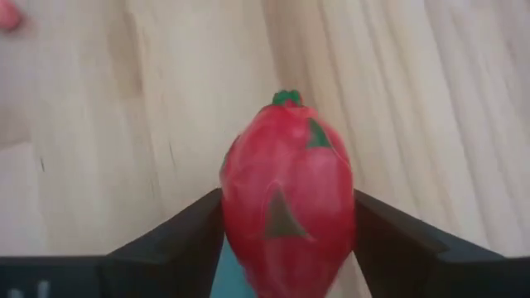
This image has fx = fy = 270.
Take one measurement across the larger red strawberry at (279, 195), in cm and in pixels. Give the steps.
Physical size ≈ 4.3 cm
Edge pixels: (223, 199), (352, 191)
Size in the image = √((352 − 223)² + (199 − 191)²) = 129 px
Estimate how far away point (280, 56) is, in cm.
22.8
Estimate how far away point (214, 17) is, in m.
0.229
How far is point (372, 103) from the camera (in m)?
0.227
